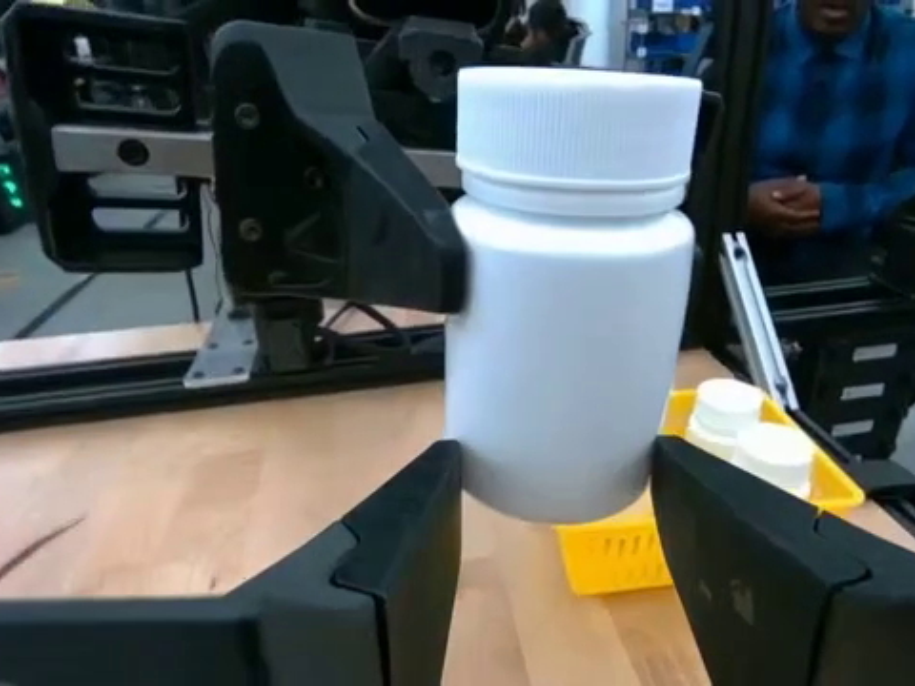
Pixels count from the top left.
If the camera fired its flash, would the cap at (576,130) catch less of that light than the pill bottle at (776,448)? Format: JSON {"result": "no"}
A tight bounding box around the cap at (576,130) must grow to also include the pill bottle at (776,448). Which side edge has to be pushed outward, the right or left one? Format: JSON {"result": "right"}
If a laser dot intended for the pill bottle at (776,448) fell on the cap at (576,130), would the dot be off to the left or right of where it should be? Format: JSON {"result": "left"}
